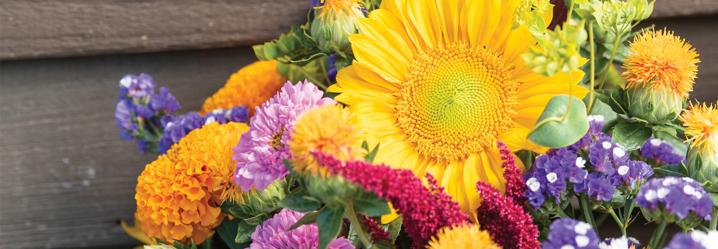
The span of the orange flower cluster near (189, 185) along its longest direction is 3 inches.
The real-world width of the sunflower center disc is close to 2 inches.
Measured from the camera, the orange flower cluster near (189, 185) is 10 inches away.
